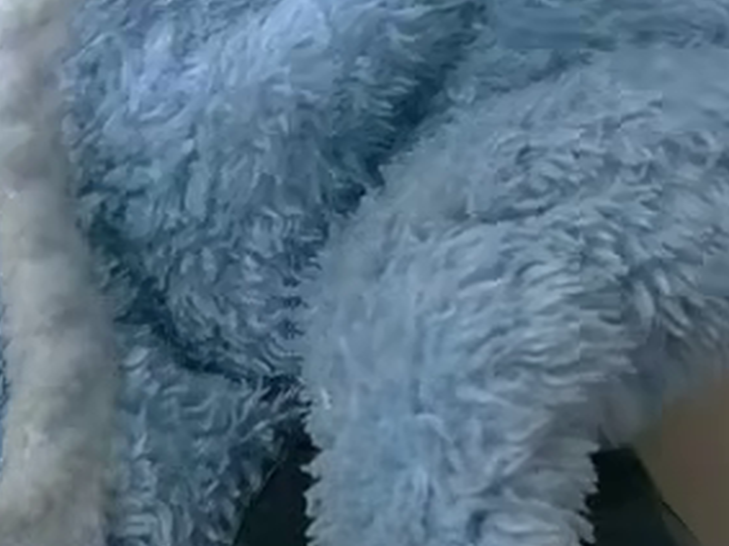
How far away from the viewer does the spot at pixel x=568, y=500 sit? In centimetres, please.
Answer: approximately 6.1 centimetres
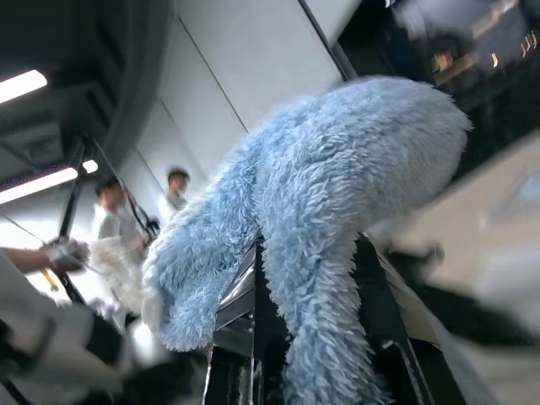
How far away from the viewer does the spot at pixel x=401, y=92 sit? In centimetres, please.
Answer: approximately 7.9 centimetres
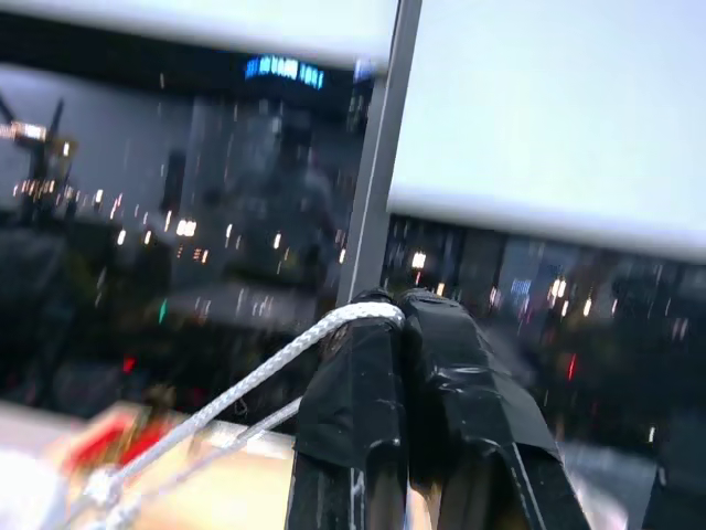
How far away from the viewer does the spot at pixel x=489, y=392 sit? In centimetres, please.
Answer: approximately 6.1 centimetres
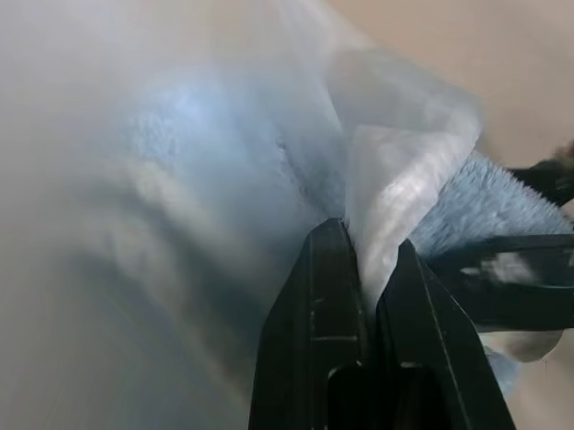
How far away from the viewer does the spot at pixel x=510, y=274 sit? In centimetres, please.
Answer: approximately 9.1 centimetres
